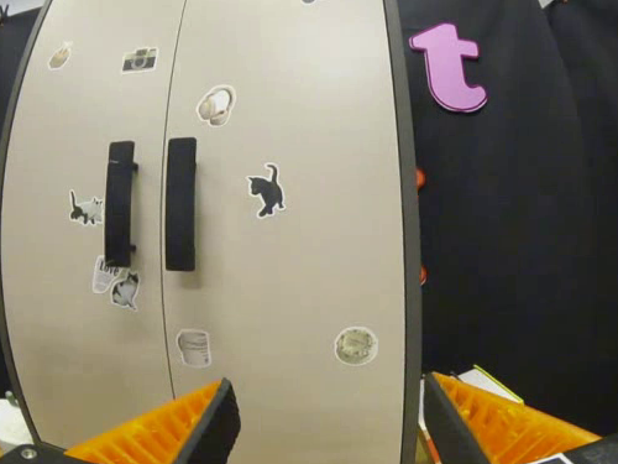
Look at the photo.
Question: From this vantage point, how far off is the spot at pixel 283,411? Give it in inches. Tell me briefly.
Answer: In this image, the depth of the spot at pixel 283,411 is roughly 15.8 inches.

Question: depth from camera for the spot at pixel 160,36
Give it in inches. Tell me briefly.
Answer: The spot at pixel 160,36 is at a depth of 16.9 inches.

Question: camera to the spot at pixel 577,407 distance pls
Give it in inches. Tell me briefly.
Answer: From the viewpoint of this photo, the spot at pixel 577,407 is 29.7 inches away.

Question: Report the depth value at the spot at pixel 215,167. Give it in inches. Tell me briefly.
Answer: The estimated depth of the spot at pixel 215,167 from the camera is 16.3 inches.

